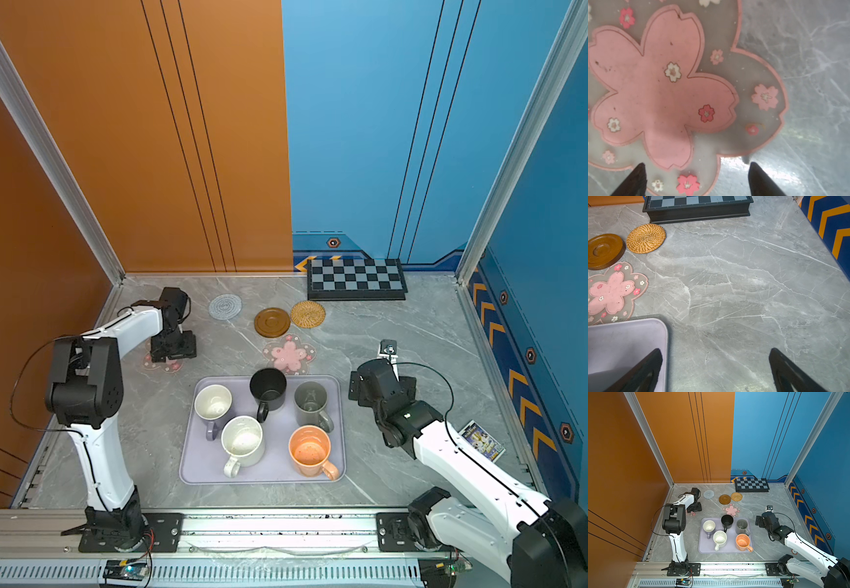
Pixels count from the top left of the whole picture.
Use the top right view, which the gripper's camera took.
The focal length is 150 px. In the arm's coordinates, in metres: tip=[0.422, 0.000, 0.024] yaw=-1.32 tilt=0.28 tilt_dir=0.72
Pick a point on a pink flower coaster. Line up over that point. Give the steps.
Pink flower coaster: pixel (656, 85)
Going straight down, the gripper lands at: (698, 160)
Gap right in the picture ~ -0.026 m
Gap up in the picture ~ 0.050 m
Picture right, in the arm's axes = (cos(yaw), sin(yaw)) = (cos(-1.32), sin(-1.32)) = (0.248, -0.969)
Picture up, in the arm's axes = (-sin(yaw), cos(yaw)) = (0.969, 0.248)
Move = gap right * picture right + gap up * picture up = -0.026 * (0.248, -0.969) + 0.050 * (0.969, 0.248) = (0.042, 0.038) m
Target = tip + move = (0.422, 0.000) + (0.042, 0.038) = (0.464, 0.038) m
Length of the move = sqrt(0.042**2 + 0.038**2) = 0.057 m
Lined up before moving (within 0.02 m)? 0.057 >= 0.02, so no
